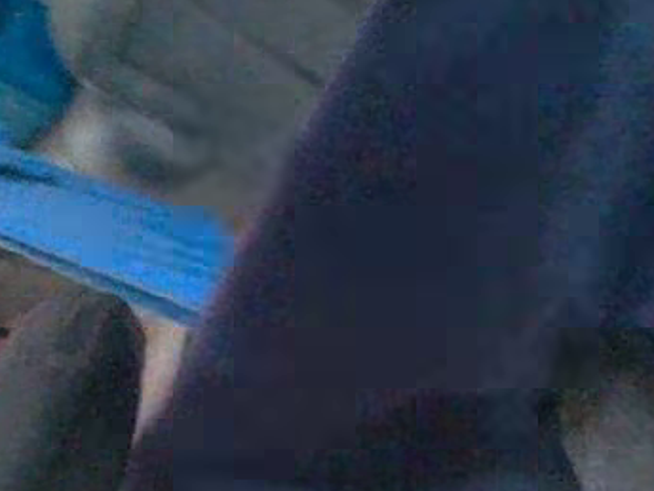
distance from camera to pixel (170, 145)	107.9 cm
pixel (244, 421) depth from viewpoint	9.3 cm
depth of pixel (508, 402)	10.2 cm
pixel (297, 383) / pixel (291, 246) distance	1.7 cm
